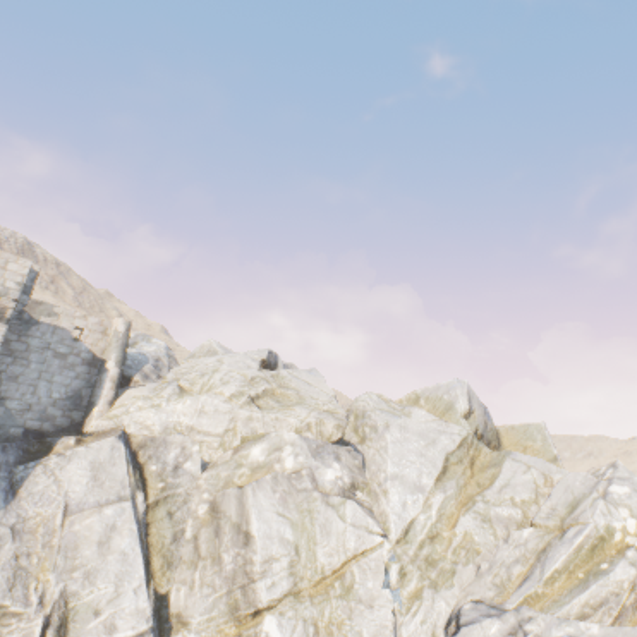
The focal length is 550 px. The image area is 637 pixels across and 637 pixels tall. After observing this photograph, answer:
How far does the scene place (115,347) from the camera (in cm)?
3157

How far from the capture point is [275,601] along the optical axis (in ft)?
77.5

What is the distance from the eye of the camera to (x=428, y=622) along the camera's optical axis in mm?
21781

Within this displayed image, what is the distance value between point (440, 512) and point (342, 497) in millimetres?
4453

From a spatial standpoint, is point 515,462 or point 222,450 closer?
point 515,462

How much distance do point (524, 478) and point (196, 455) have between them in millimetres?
16368

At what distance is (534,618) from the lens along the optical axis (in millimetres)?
18490

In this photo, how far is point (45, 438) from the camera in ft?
94.5

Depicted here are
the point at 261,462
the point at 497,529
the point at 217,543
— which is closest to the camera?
the point at 497,529

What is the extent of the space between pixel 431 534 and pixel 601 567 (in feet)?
24.3

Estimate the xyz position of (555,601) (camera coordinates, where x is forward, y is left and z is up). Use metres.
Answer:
(18.99, -8.13, -9.49)

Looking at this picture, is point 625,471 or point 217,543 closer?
point 625,471

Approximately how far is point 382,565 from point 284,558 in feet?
13.5

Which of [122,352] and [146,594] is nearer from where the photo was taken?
[146,594]

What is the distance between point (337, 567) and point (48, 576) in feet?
37.0

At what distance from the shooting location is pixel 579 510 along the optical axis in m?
21.7

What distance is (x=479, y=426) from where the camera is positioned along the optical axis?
1202 inches

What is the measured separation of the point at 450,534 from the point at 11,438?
20281mm

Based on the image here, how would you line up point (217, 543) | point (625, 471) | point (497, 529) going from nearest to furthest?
point (625, 471) < point (497, 529) < point (217, 543)

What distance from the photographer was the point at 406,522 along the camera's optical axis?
2467cm

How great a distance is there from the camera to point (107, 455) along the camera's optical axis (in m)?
28.1

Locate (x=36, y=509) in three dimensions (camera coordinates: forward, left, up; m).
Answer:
(26.20, 11.60, -7.85)

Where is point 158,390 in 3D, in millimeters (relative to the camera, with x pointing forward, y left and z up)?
(31700, 8301, -3712)
